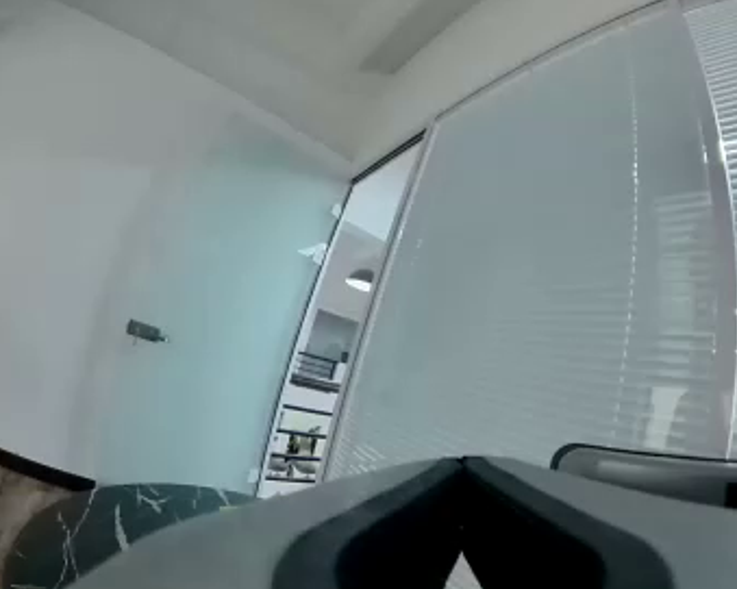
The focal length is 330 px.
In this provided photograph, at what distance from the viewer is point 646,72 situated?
1.795ft

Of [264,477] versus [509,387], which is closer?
[509,387]

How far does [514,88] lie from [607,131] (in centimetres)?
55.5

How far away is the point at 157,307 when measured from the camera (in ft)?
5.55

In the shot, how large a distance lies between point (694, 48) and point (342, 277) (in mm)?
2907

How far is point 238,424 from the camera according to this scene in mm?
1866

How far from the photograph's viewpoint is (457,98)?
1322 mm

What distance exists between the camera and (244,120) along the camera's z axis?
6.266 feet

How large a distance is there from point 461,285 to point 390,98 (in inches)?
78.28

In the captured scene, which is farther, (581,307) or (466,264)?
(466,264)

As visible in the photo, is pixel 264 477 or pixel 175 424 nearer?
pixel 175 424

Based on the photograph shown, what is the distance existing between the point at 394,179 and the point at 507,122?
1053 millimetres

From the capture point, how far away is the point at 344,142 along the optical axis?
2.29m

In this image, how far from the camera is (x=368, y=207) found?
2389 millimetres

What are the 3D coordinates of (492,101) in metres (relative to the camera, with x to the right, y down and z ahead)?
(0.443, -0.765, 1.106)

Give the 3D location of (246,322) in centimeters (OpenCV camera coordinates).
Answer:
(-70.3, 15.8, 192.4)

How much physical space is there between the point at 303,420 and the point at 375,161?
1835 mm

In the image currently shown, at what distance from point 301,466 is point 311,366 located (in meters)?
0.81

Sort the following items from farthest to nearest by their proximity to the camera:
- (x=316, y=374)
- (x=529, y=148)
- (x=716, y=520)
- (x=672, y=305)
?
(x=316, y=374) → (x=529, y=148) → (x=672, y=305) → (x=716, y=520)

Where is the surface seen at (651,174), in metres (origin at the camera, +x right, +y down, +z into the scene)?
(0.556, -0.256, 0.483)

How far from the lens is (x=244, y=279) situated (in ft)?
6.31

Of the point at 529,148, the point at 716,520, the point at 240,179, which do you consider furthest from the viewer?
the point at 240,179

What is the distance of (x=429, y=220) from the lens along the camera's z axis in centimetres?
114.8
